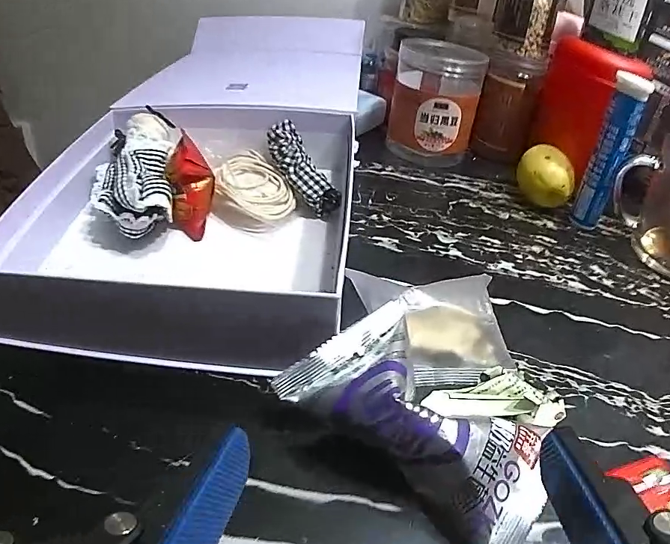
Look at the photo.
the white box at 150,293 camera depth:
20 cm.
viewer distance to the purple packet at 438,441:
16 cm.
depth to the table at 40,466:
18 cm.
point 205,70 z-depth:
45 cm.
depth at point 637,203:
36 cm.
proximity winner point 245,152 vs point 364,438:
Point 364,438.
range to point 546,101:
39 cm.
